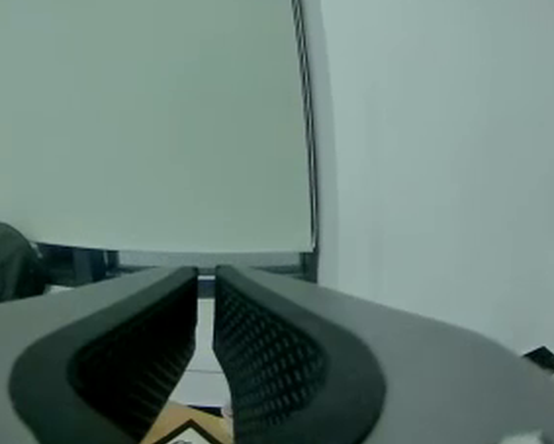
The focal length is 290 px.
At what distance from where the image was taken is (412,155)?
81.3 centimetres

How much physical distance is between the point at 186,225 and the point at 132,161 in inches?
11.92

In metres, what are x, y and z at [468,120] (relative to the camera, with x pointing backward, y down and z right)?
(-0.801, -0.254, 0.574)

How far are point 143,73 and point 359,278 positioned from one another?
949 millimetres

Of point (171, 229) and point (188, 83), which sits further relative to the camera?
point (171, 229)

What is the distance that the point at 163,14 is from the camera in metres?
0.78

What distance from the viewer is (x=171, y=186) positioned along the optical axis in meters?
0.98

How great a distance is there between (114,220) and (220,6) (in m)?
0.87

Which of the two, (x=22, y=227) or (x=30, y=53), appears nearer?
(x=30, y=53)

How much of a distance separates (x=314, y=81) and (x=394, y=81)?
0.25m

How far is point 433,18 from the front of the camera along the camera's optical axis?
0.70m

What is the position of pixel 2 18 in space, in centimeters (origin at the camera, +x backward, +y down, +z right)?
(-67.7, -77.1, -111.9)

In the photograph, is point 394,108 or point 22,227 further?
point 22,227

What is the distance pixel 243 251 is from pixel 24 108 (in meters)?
1.03

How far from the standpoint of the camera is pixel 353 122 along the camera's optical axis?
2.519 ft

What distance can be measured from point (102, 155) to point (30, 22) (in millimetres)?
653

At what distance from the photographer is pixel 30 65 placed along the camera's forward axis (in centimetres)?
76.9

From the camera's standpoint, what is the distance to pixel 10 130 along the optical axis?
2.782 ft

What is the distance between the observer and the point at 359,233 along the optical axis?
2.842ft

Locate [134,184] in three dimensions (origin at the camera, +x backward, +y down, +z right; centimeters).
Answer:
(-96.8, -11.2, -50.0)

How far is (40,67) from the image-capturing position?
77.8cm
